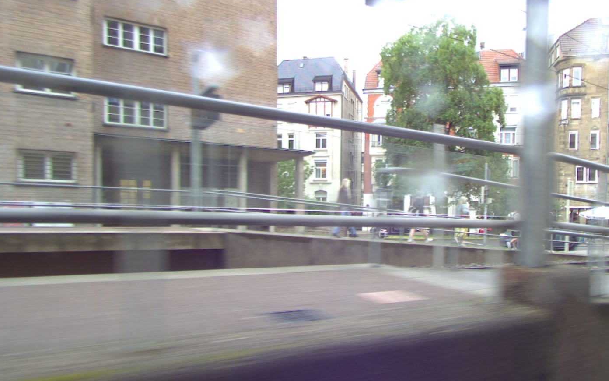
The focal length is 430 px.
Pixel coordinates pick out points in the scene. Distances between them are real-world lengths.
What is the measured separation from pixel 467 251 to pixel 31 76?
44.6ft

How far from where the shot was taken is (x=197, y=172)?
173 cm

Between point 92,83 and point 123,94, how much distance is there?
10cm

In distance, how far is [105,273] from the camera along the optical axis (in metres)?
3.27

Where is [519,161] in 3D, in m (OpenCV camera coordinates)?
(1.31, -0.17, 2.54)

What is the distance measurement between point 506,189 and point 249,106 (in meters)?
1.64

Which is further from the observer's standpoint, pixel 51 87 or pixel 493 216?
pixel 493 216

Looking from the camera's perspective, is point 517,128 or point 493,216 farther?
point 517,128

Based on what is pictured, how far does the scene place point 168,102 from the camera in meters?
1.65

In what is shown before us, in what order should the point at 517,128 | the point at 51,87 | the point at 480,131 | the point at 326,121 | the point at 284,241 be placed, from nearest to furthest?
the point at 51,87 < the point at 326,121 < the point at 517,128 < the point at 284,241 < the point at 480,131

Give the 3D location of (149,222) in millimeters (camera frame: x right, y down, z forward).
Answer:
(-525, 109, 1524)

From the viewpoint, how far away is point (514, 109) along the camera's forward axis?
2586 mm

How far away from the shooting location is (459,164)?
26982mm

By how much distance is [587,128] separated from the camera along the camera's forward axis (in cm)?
4506

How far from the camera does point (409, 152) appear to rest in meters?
30.9

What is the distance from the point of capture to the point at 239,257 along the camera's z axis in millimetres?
10245

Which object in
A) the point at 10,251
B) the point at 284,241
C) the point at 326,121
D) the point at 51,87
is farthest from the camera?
the point at 284,241

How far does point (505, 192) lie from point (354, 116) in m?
1.15

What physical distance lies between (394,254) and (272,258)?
12.4 feet

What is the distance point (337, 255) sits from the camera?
11.4 m

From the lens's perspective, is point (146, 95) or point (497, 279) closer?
point (146, 95)

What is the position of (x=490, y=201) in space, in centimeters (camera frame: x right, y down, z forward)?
(111, 6, 249)

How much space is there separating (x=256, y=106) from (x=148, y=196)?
1.77 feet
